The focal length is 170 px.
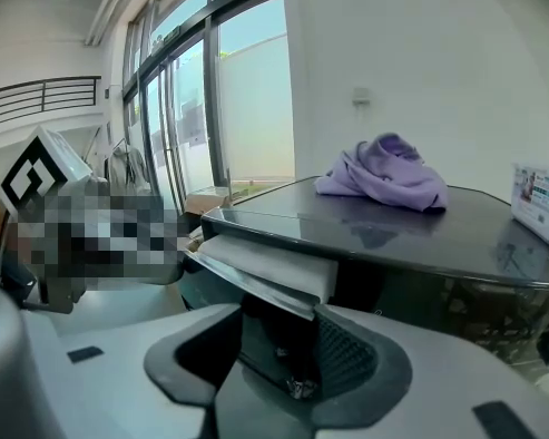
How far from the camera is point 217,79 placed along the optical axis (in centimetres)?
129.9

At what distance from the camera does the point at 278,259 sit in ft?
0.462

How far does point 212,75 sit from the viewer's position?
1.263 metres

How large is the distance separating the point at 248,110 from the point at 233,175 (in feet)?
1.940

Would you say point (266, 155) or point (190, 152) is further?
point (190, 152)

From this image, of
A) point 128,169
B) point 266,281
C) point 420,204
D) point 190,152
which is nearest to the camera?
point 266,281

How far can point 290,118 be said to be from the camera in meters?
1.094

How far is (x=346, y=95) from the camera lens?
69.1 cm

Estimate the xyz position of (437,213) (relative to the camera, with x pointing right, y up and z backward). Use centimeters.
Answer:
(21.9, 1.0, -17.0)

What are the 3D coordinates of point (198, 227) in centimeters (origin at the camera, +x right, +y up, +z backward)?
(-50.0, -5.3, -105.4)

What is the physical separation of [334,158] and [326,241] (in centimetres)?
82.3

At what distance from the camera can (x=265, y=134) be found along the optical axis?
123.4 centimetres

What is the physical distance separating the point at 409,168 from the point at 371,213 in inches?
4.45

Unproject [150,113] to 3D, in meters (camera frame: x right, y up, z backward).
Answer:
(-1.826, 1.570, -1.922)

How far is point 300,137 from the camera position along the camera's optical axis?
0.866 metres

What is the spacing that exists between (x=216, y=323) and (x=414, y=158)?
1.161 feet

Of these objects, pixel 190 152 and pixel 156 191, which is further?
pixel 156 191

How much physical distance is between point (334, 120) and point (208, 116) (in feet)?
4.077

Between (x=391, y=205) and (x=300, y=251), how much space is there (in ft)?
0.545

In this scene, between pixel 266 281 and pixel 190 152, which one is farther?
pixel 190 152

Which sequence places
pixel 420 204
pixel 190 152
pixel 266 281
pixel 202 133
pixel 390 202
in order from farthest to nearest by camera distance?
pixel 190 152 → pixel 202 133 → pixel 390 202 → pixel 420 204 → pixel 266 281

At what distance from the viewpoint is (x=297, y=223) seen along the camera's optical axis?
0.179 meters

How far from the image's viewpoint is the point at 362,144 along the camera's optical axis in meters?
0.238
